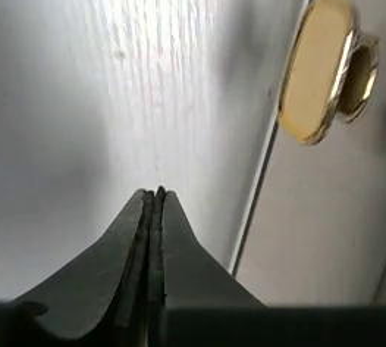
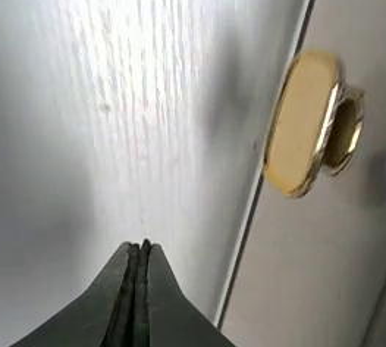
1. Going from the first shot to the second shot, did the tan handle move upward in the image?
no
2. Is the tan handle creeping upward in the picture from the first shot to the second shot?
no
